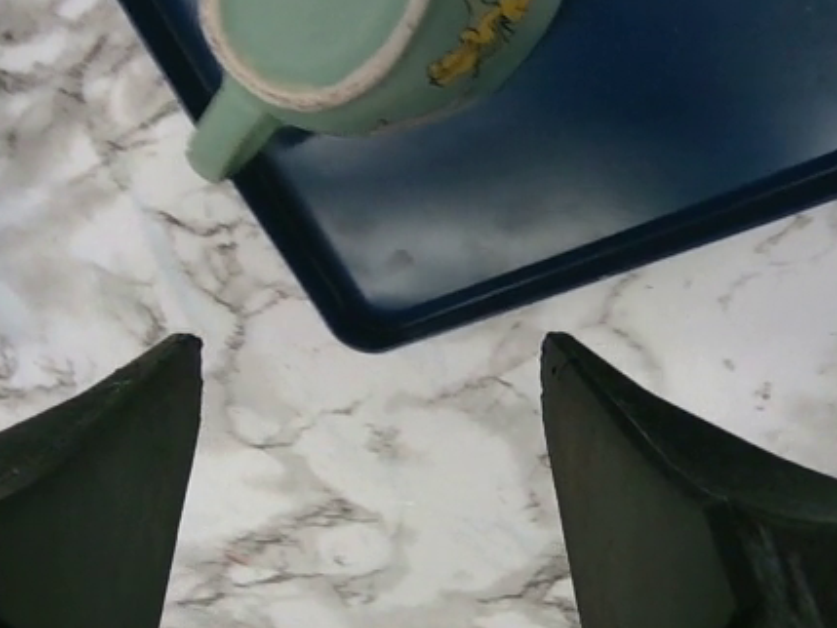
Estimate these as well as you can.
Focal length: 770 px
Should the gripper move right or left so that it ends up farther from the navy tray at <783, 34>?
Answer: Left
Can you tell me whether moving the gripper 0.2 m forward would leave its fingertips short of the navy tray at <783, 34>? (Y/N)
Answer: N
